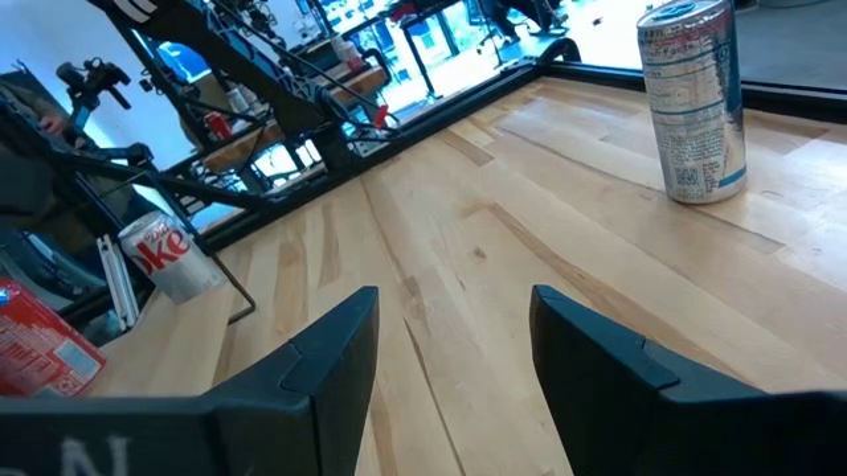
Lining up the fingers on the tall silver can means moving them 6.3 inches right and 1.7 inches up.
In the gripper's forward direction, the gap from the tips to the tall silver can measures 7.6 inches.
